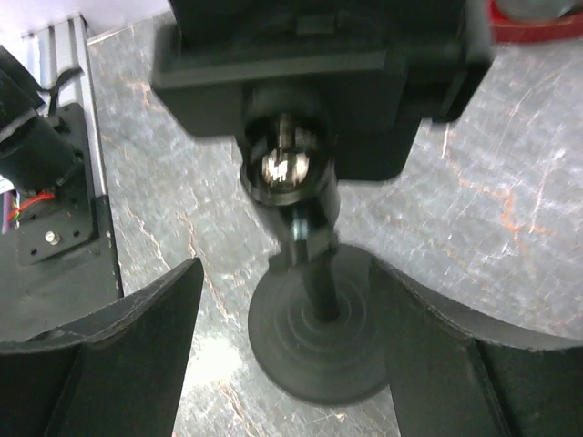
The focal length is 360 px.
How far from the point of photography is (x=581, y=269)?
241 millimetres

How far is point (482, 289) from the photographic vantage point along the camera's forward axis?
0.24 metres

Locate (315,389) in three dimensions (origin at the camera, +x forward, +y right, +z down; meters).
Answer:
(0.226, 0.016, 0.108)

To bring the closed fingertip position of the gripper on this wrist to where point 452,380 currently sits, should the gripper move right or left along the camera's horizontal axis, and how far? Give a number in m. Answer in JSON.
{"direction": "right", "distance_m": 0.036}

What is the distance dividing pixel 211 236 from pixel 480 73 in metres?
0.24

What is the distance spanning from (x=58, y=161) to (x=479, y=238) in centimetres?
37.2

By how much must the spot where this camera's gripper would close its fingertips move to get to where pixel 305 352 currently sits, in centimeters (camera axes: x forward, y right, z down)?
(8.8, 1.2, 6.8)

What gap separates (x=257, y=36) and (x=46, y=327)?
295 millimetres

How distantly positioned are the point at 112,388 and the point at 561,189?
1.051ft

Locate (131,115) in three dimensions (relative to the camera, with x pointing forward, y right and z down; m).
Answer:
(0.396, -0.177, -0.117)

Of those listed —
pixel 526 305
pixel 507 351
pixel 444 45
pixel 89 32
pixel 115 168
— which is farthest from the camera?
pixel 89 32

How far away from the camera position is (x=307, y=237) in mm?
101

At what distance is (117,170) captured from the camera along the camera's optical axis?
0.36 metres

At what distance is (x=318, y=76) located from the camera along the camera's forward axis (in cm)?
9.2

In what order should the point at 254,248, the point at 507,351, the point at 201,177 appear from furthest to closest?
1. the point at 201,177
2. the point at 254,248
3. the point at 507,351

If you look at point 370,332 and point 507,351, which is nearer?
point 507,351

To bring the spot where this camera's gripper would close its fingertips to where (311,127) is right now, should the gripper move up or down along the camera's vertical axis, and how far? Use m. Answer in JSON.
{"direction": "up", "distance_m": 0.046}

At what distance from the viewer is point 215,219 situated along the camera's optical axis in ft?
1.01

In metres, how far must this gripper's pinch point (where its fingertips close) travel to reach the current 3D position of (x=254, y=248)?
0.14

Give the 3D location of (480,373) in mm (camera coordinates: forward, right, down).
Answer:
(64, 35, 28)

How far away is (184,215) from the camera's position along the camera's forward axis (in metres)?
0.32

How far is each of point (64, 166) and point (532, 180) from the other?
1.353 feet

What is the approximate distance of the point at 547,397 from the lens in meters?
0.05

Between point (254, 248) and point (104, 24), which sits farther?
point (104, 24)

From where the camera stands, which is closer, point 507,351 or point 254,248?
point 507,351

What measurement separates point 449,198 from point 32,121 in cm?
35.6

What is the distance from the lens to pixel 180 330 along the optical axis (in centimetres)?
12.1
